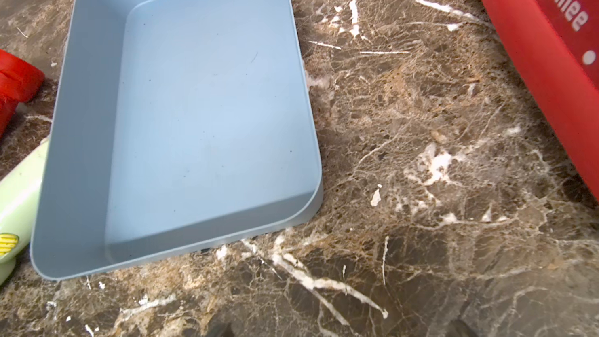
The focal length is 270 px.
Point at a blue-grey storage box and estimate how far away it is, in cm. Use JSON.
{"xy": [185, 162], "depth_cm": 21.5}
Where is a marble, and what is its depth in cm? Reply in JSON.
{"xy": [460, 223], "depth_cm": 17.3}
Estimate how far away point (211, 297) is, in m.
0.183
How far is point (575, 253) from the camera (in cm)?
15.8
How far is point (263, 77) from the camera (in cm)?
22.9
